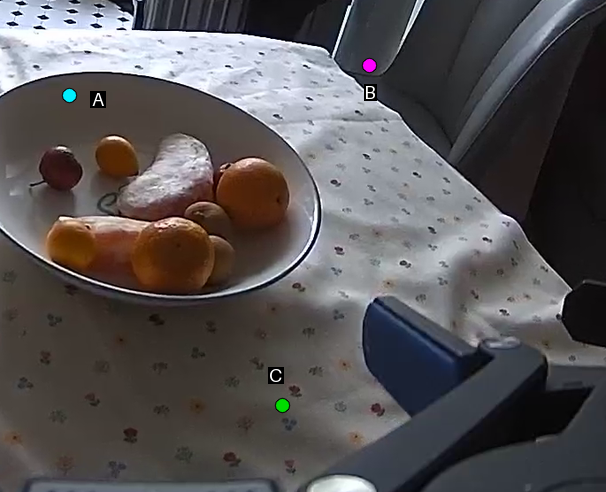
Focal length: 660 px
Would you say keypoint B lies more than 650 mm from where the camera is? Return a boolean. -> True
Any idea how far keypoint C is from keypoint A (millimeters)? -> 240 mm
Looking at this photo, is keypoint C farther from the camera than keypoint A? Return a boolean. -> False
